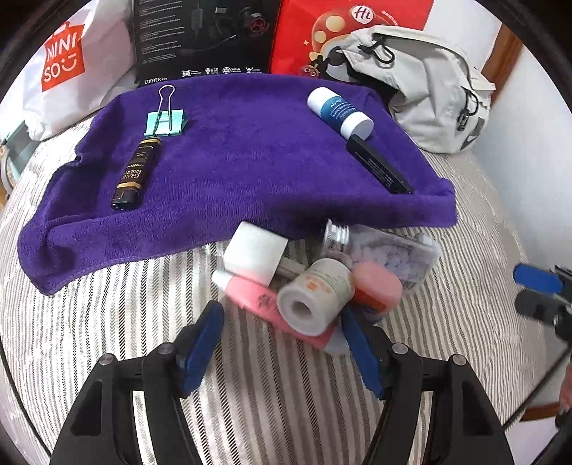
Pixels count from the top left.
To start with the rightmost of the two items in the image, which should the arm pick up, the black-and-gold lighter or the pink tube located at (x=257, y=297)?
The pink tube.
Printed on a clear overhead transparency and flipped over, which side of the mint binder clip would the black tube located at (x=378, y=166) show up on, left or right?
Left.
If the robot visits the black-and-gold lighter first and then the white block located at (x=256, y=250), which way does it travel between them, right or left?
Right.
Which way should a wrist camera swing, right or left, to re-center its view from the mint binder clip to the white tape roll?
Right.
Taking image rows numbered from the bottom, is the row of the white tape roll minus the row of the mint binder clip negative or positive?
Negative.
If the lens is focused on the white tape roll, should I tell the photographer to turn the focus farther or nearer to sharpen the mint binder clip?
Farther.
